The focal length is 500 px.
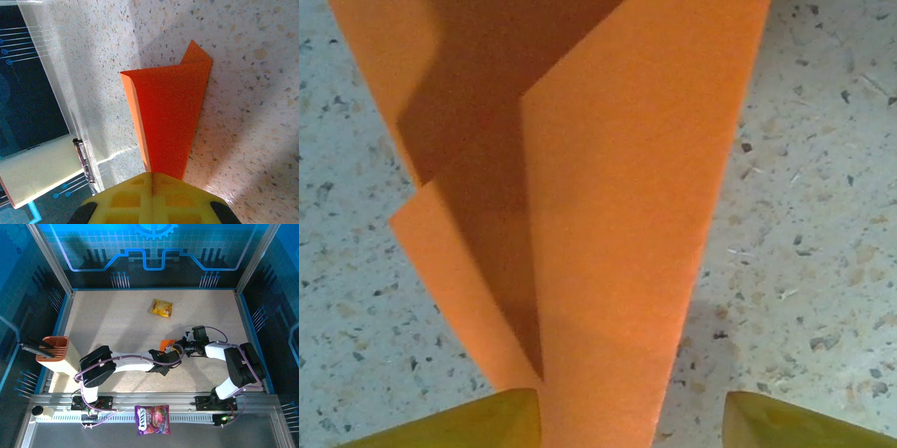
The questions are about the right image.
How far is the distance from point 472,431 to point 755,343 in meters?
0.062

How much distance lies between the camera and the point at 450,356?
0.122m

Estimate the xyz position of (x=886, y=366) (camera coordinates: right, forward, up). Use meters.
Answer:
(0.060, 0.100, -0.030)

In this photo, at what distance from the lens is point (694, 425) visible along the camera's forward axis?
109 mm

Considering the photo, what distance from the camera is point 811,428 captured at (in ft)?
0.235

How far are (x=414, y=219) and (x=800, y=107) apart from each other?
90 millimetres

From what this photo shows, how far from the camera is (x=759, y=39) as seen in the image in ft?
0.329

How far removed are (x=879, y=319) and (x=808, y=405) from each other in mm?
24

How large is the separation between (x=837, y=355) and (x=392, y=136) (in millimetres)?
113

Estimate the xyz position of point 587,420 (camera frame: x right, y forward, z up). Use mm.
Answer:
(-2, 113, -45)

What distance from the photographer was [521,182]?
11.3cm

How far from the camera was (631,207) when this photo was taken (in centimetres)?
10.7

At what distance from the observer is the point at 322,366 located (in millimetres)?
130

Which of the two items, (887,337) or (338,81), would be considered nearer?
(887,337)

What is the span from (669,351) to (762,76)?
6.2 centimetres

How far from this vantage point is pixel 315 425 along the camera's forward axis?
131mm

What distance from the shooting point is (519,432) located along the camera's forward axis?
80 millimetres

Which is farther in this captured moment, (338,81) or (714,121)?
(338,81)

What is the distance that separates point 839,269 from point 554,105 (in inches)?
2.76

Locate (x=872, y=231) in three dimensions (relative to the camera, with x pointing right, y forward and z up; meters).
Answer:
(0.056, 0.099, -0.002)

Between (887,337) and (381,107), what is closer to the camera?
(887,337)
